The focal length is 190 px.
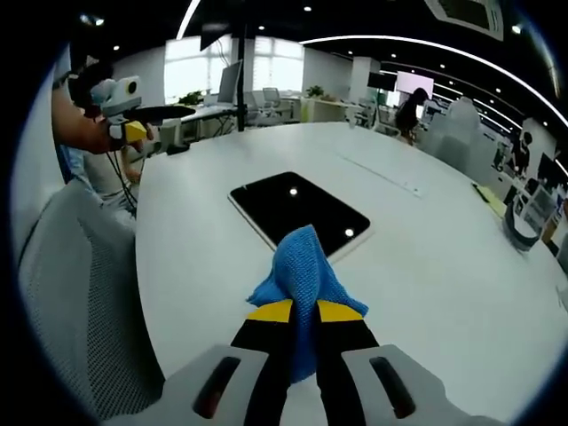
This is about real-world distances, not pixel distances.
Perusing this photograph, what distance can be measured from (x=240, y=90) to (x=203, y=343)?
1.067 m

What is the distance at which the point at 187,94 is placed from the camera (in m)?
2.037

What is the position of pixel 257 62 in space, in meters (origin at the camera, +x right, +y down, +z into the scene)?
(-0.963, -3.978, 3.523)

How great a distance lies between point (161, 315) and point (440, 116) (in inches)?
52.30

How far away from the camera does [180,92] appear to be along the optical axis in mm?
2968

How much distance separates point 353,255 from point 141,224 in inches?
14.88

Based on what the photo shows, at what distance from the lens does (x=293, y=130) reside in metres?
0.813

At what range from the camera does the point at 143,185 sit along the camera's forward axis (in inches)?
15.04

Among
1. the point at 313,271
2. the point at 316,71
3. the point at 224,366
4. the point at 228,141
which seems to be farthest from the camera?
the point at 316,71

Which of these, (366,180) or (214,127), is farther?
(214,127)

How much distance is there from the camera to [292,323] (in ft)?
0.290

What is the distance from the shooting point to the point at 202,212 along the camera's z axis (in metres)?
0.307

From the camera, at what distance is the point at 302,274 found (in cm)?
10.9

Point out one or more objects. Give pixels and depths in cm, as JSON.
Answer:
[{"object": "blue cloth", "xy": [303, 286], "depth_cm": 10.6}]

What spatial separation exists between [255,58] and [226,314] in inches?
211.44

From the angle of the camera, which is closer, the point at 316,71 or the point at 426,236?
the point at 426,236

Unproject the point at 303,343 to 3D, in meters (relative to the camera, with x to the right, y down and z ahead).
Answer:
(0.005, 0.075, 0.093)

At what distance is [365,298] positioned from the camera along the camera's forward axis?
0.197 metres
